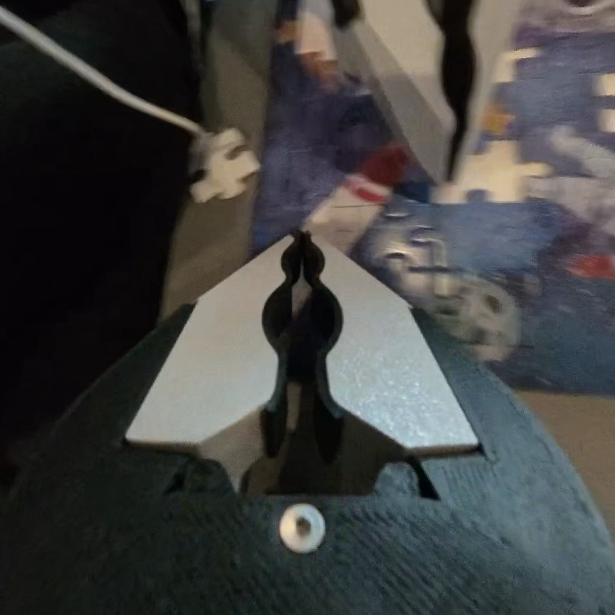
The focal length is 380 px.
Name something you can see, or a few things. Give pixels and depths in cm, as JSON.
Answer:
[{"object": "puzzle", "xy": [583, 257], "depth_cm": 13.3}]

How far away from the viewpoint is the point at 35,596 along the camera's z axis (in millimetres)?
47

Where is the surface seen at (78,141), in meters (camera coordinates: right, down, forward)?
(-0.097, -0.070, 0.150)

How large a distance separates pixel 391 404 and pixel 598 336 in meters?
0.10

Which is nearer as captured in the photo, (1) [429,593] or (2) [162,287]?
(1) [429,593]

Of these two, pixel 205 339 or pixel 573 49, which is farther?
pixel 573 49

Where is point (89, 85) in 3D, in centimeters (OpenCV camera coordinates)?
(-9.0, -9.2, 14.5)

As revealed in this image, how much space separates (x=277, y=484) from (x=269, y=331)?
2.95 inches

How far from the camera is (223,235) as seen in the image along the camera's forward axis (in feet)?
0.54

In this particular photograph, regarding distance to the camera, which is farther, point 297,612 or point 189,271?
point 189,271

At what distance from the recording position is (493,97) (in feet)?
0.48

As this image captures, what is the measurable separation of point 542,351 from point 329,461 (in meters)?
0.08

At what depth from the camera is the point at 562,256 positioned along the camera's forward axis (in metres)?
0.14

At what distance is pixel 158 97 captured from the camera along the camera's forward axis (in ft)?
0.50

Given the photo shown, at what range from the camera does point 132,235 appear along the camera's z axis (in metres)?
0.17

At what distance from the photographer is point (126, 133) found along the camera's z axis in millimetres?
155

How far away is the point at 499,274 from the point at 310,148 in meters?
0.09

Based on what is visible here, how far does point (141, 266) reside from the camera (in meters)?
0.17
